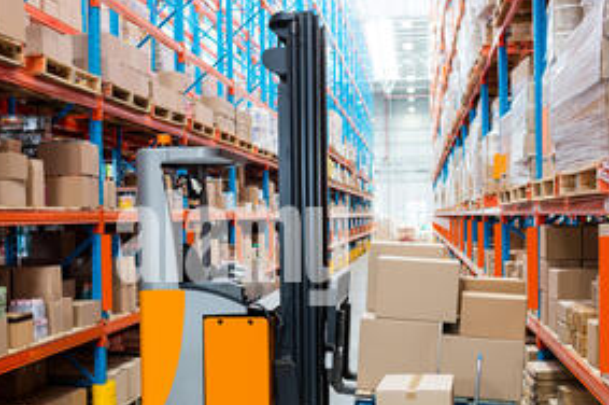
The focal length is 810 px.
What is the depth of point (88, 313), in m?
6.223
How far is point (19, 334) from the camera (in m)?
5.225
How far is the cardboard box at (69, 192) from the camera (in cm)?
600.0
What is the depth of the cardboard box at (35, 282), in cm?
577.7
